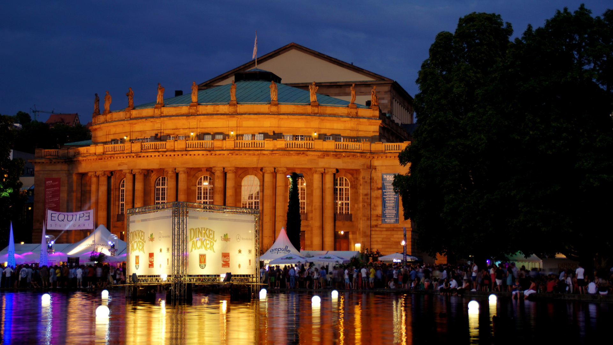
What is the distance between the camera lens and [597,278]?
33.8 meters

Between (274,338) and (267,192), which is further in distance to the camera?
(267,192)

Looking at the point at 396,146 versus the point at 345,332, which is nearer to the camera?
the point at 345,332

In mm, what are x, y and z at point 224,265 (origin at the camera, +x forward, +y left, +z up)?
(33562, 3603, -4093)

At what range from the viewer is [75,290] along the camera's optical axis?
4775 centimetres

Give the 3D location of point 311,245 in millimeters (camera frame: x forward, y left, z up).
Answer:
(72438, -468, -6900)

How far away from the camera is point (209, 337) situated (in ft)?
57.9

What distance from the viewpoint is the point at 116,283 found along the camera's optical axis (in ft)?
171

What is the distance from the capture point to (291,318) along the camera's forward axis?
23.3 m

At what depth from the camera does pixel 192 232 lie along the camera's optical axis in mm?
32625

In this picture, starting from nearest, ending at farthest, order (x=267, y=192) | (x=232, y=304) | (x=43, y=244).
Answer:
1. (x=232, y=304)
2. (x=43, y=244)
3. (x=267, y=192)

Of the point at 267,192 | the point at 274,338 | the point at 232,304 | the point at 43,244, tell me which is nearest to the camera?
the point at 274,338

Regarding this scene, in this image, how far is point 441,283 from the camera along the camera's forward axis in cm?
4450

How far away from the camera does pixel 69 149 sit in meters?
79.8

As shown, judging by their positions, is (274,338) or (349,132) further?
(349,132)

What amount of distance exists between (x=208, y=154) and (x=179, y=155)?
290cm

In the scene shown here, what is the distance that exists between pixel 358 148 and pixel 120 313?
50.3 metres

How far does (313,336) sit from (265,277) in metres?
32.3

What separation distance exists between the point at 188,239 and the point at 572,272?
1883 cm

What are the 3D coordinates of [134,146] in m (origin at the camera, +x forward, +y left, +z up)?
(74.50, 16.72, 2.50)

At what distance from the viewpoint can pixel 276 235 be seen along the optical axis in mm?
71625

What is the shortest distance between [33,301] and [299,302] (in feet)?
37.7

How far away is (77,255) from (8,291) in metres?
8.82
